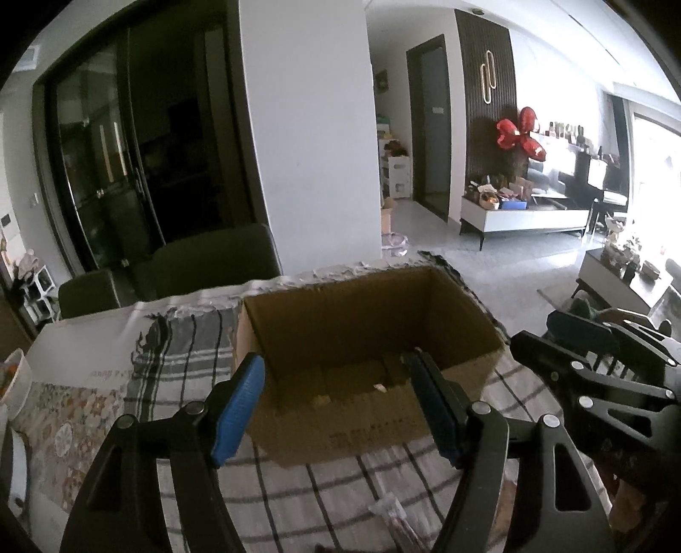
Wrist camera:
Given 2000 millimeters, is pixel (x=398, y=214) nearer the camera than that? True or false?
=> false
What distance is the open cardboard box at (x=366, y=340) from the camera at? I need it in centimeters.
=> 34.5 centimeters
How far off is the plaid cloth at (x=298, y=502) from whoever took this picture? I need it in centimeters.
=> 21.5 centimeters
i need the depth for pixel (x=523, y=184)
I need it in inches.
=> 73.2 inches
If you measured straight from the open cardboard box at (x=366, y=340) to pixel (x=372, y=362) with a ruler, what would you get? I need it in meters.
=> 0.044 meters
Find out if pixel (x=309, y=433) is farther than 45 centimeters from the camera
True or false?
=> false
